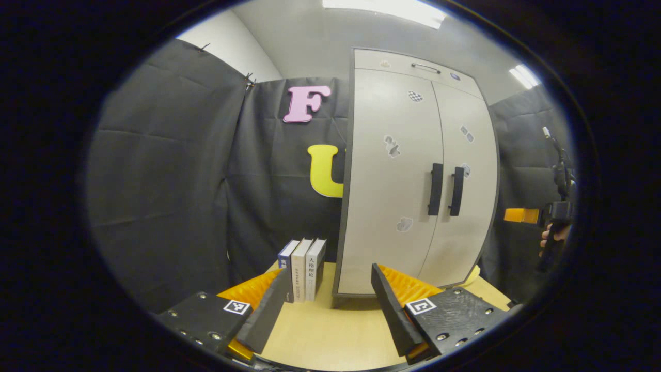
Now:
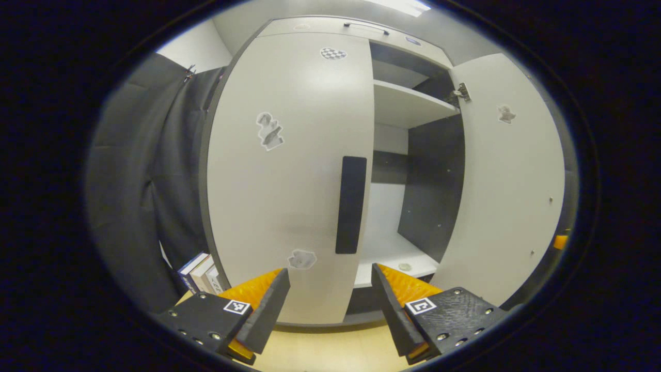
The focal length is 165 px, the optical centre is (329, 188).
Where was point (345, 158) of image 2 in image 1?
[433, 164]
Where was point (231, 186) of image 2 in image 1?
[369, 177]
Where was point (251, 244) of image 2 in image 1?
[376, 214]
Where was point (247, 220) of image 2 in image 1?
[377, 198]
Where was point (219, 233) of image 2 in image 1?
[354, 208]
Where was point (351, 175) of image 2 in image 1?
[436, 172]
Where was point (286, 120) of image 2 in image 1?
[399, 140]
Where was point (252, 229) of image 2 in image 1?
[380, 204]
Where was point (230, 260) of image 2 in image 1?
[356, 228]
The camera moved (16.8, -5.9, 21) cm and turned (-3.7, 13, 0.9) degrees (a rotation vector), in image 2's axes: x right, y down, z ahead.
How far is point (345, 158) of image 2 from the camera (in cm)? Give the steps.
Match in image 1: (433, 164)
Lens distortion: too large to triangulate
Estimated depth ≈ 21.8 cm
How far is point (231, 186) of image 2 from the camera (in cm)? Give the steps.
Match in image 1: (369, 177)
Lens distortion: too large to triangulate
Estimated depth ≈ 23.7 cm
